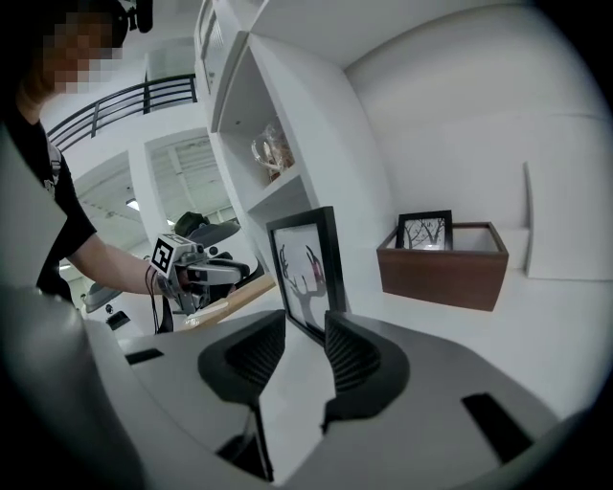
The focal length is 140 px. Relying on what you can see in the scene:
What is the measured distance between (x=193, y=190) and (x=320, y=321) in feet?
13.268

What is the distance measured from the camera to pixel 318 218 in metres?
0.149

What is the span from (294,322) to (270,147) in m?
0.311

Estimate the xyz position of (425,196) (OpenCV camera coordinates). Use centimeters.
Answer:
(24.8, -9.5, 24.8)

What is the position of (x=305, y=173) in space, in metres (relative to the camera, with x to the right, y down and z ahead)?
(-0.003, -0.078, 0.156)

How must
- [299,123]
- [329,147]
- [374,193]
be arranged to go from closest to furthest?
[299,123] < [329,147] < [374,193]

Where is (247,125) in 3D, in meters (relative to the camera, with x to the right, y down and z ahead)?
(-0.171, -0.331, 0.330)

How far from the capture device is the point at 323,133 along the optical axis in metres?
0.166

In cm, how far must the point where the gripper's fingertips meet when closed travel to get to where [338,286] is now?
6.3

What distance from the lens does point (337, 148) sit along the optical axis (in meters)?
0.182

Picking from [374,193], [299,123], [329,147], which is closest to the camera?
[299,123]

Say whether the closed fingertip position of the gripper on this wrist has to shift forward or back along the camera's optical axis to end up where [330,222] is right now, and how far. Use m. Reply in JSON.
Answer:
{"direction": "forward", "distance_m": 0.038}

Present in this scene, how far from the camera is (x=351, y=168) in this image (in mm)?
201

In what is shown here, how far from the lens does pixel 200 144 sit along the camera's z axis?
177.2 centimetres

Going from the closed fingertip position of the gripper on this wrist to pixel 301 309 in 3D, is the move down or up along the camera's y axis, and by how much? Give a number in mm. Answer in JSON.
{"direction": "down", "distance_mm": 64}

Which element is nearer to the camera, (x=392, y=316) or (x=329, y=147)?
(x=329, y=147)

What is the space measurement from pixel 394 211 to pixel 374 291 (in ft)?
0.591

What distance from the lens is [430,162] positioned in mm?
213

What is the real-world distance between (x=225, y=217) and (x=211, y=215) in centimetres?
40.9

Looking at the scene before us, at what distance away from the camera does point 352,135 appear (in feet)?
0.673

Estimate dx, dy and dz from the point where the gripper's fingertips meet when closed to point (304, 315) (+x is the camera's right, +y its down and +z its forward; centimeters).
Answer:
(0.1, 7.3, 12.6)

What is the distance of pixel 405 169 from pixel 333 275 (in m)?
0.284

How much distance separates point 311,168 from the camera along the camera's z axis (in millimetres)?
156

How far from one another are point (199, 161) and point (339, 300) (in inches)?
128.77

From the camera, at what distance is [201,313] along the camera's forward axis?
548 mm

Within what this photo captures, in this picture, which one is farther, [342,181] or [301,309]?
[301,309]

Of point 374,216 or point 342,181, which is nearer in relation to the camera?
point 342,181
